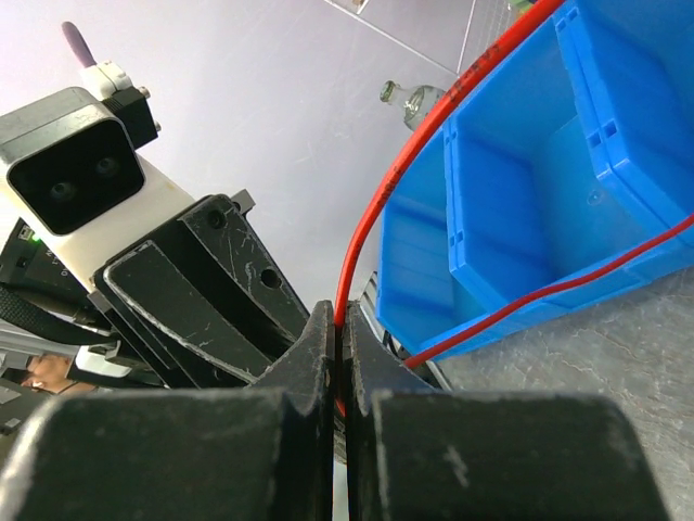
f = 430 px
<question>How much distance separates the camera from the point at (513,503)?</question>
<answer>2.9 centimeters.</answer>
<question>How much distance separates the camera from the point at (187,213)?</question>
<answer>17.1 centimeters.</answer>
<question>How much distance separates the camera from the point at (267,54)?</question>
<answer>62.4 centimeters.</answer>
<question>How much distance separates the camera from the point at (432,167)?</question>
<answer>54.1 centimeters.</answer>
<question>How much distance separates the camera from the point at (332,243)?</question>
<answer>77.0 centimeters.</answer>
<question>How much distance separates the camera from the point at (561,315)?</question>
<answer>40.2 centimeters.</answer>
